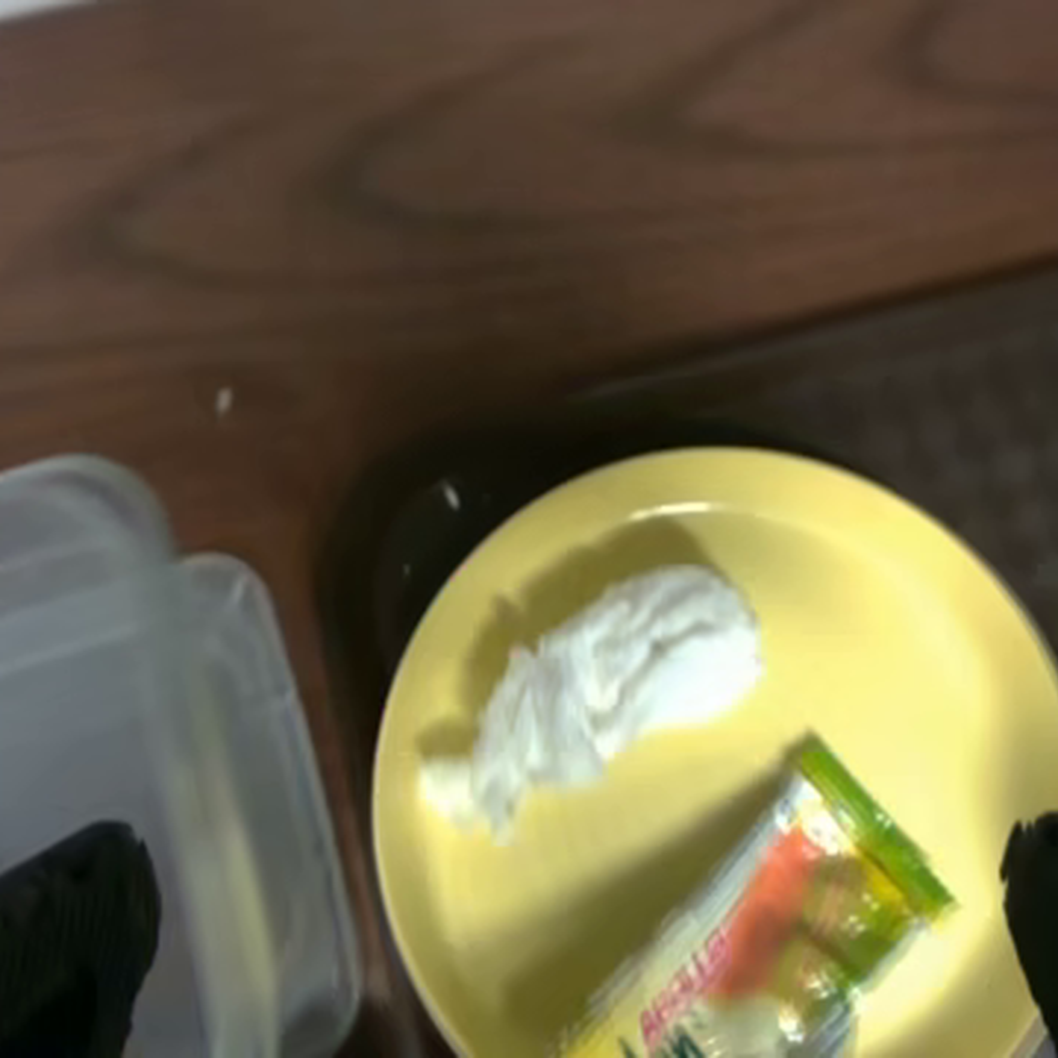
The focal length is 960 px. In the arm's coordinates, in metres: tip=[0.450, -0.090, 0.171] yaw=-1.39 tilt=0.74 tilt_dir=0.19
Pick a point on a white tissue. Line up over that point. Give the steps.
White tissue: at (598, 677)
Spot straight below the gripper: (570, 833)
Error right in the picture ≈ 0.007 m
Error up in the picture ≈ 0.039 m
Picture right, in the arm's axes = (cos(yaw), sin(yaw)) = (cos(-1.39), sin(-1.39)) = (0.180, -0.984)
Picture up, in the arm's axes = (-sin(yaw), cos(yaw)) = (0.984, 0.180)
Move = error right × picture right + error up × picture up = 0.007 × (0.180, -0.984) + 0.039 × (0.984, 0.180) = (0.040, 0.000) m
Target = tip + move = (0.450, -0.090) + (0.040, 0.000) = (0.490, -0.090) m
Length of the move = √(0.040² + 0.000²) = 0.040 m
Already lined up (within 0.02 m)? 0.040 ≥ 0.02, so no
